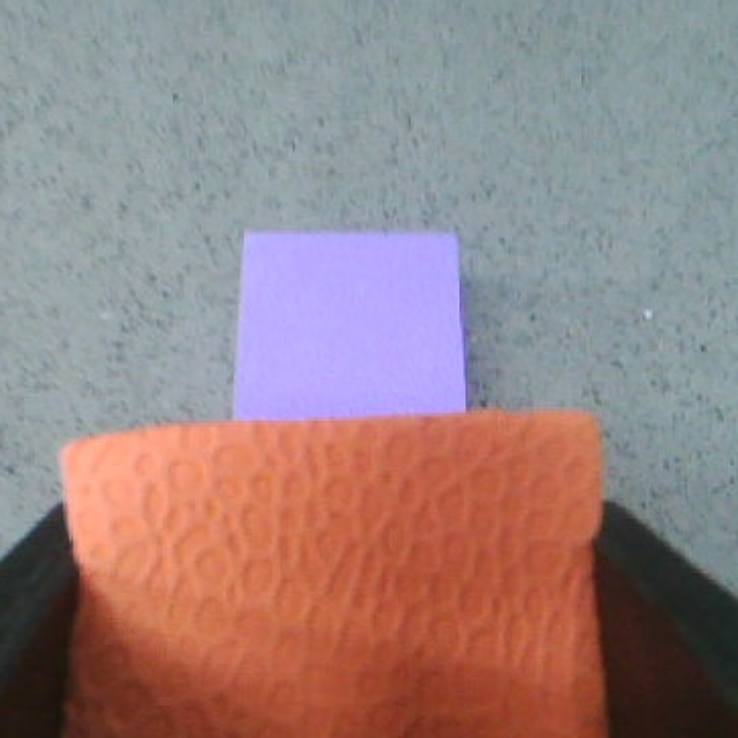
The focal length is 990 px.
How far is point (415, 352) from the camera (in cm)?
26.3
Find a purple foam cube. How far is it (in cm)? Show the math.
Pixel: (348, 314)
Endpoints: (240, 326), (460, 326)
Apparent size = 460 - 240 = 220 px
Real size: about 5.9 cm
Distance from the camera = focal length * real size / apparent size = 990 * 5.9 / 220 = 26.6 cm
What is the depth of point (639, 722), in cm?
9.2
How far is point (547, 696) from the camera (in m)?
0.099
